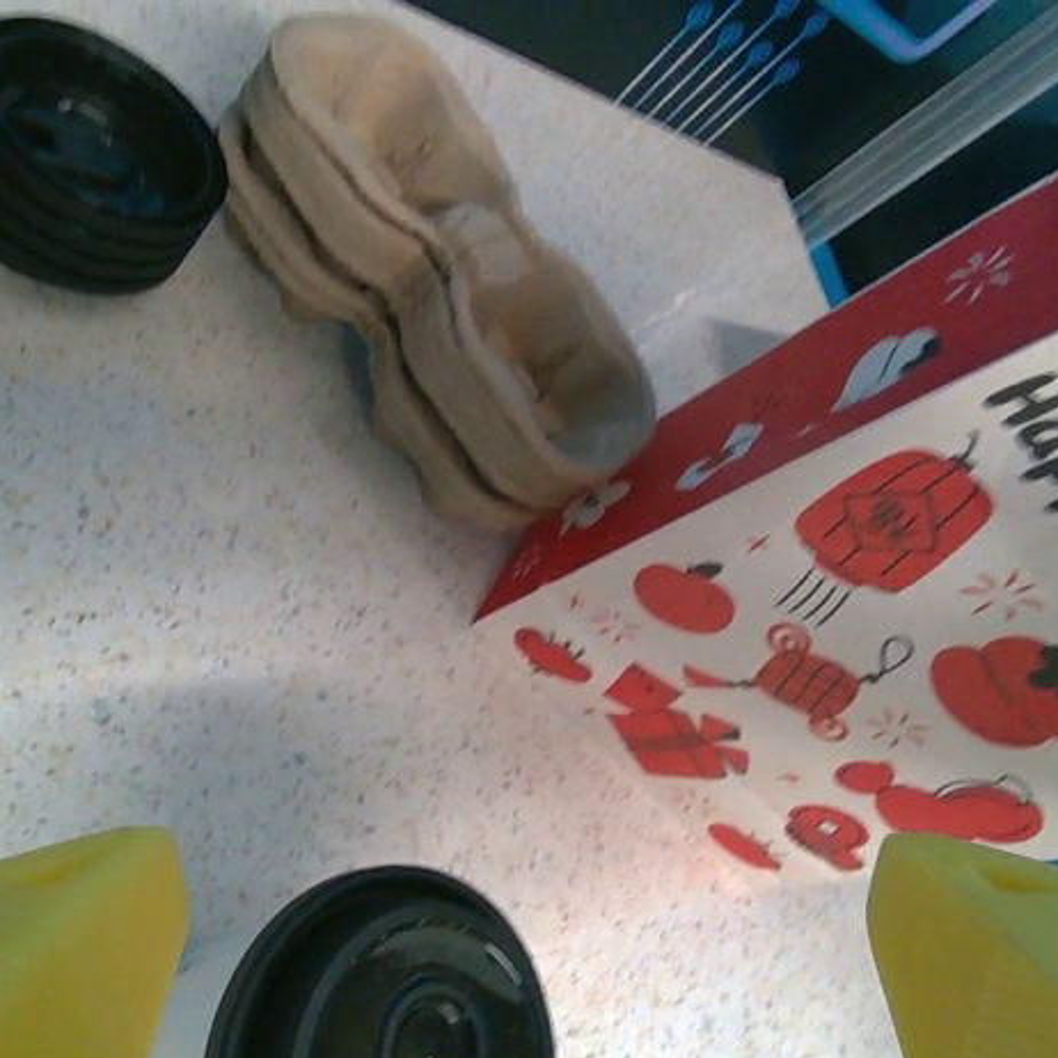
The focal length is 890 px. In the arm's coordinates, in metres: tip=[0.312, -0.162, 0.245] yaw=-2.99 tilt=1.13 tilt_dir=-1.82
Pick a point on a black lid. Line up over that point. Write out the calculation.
Black lid: at (388, 985)
Spot straight below the gripper: (11, 972)
Offset right in the image ≈ 0.053 m
Offset up in the image ≈ -0.005 m
Image right, in the arm's axes = (cos(yaw), sin(yaw)) = (cos(-2.99), sin(-2.99)) = (-0.989, -0.151)
Image up, in the arm's axes = (-sin(yaw), cos(yaw)) = (0.151, -0.989)
Move = offset right × image right + offset up × image up = 0.053 × (-0.989, -0.151) + (-0.005) × (0.151, -0.989) = (-0.053, -0.003) m
Goal = tip + move = (0.312, -0.162) + (-0.053, -0.003) = (0.259, -0.165) m
Distance to move = √((-0.053)² + (-0.003)²) = 0.053 m
Already lined up (within 0.02 m)? 0.053 ≥ 0.02, so no
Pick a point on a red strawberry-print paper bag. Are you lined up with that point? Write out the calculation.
Red strawberry-print paper bag: at (912, 582)
Spot straight below the gripper: (11, 972)
Offset right in the image ≈ 0.202 m
Offset up in the image ≈ 0.119 m
Image right, in the arm's axes = (cos(yaw), sin(yaw)) = (cos(-2.99), sin(-2.99)) = (-0.989, -0.151)
Image up, in the arm's axes = (-sin(yaw), cos(yaw)) = (0.151, -0.989)
Move = offset right × image right + offset up × image up = 0.202 × (-0.989, -0.151) + 0.119 × (0.151, -0.989) = (-0.182, -0.148) m
Goal = tip + move = (0.312, -0.162) + (-0.182, -0.148) = (0.130, -0.310) m
Distance to move = √((-0.182)² + (-0.148)²) = 0.235 m
Lined up (within 0.02 m)? 0.235 ≥ 0.02, so no
